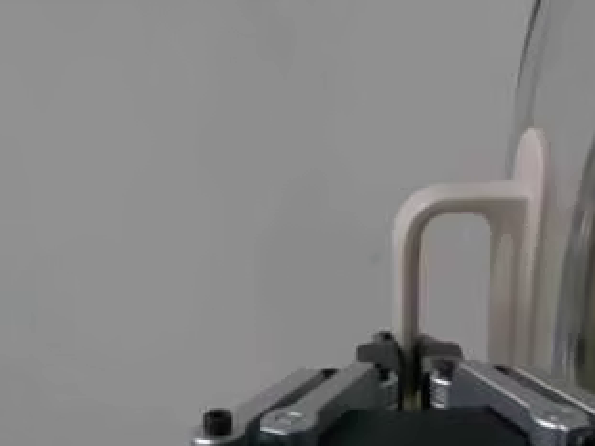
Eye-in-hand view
Distance, the spot at pixel (165, 318) to the spot at pixel (517, 77)? (Unit: cm) No need to be exact.

37

Estimate depth: the spot at pixel (165, 318). (Unit: cm) No need to be exact.

59

How much distance lies between the spot at pixel (259, 253) and the spot at pixel (360, 320), point to point? (Unit: cm) No need to be exact.

11

What's the depth to the spot at pixel (360, 320)? (Unit: cm) No need to be exact.

56

What is the direct line distance between the spot at pixel (448, 33) and the spot at pixel (360, 35)? (Unit: cm) No need to be exact.

7

Work out how far the spot at pixel (364, 249) is from the camera's viewpoint. (Unit: cm) No need to be exact.

55

What is the depth value of the spot at pixel (360, 35)? (Unit: cm) No need to be exact.

51

Looking at this photo, what's the depth of the spot at pixel (259, 253)? (Unit: cm) No need to be exact.

56

